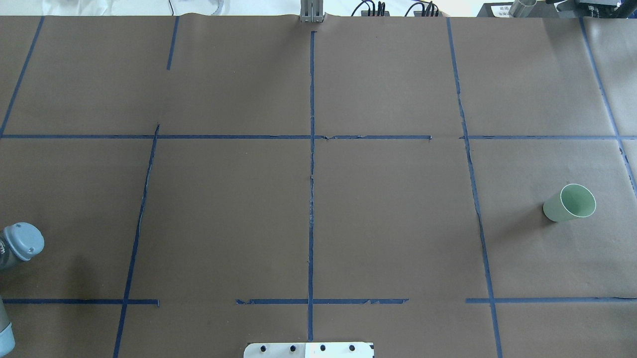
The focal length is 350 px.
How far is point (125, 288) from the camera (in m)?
0.763
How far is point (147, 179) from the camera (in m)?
0.853
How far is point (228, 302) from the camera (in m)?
0.757
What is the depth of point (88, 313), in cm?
73.8
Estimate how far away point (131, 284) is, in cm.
76.5
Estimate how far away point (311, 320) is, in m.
0.743
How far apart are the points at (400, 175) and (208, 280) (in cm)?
51.2
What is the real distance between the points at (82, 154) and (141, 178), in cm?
16.8
